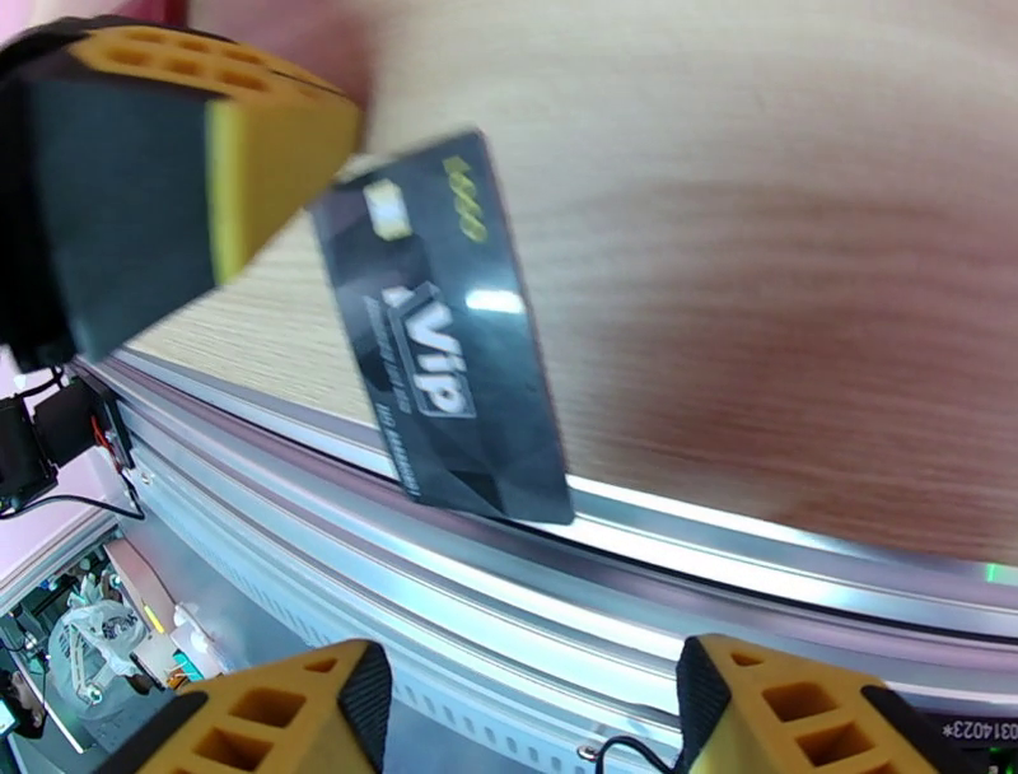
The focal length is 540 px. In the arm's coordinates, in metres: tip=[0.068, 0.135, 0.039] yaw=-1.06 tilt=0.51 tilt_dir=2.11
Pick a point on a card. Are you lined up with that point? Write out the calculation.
Card: pixel (439, 382)
Spot straight below the gripper: (616, 552)
Error right in the picture ≈ -0.045 m
Error up in the picture ≈ 0.033 m
Picture right, in the arm's axes = (cos(yaw), sin(yaw)) = (cos(-1.06), sin(-1.06)) = (0.489, -0.872)
Picture up, in the arm's axes = (-sin(yaw), cos(yaw)) = (0.872, 0.489)
Move = error right · picture right + error up · picture up = -0.045 · (0.489, -0.872) + 0.033 · (0.872, 0.489) = (0.007, 0.055) m
Target = tip + move = (0.068, 0.135) + (0.007, 0.055) = (0.075, 0.190) m
Distance to move = √(0.007² + 0.055²) = 0.055 m
Lined up (within 0.02 m)? 0.055 ≥ 0.02, so no
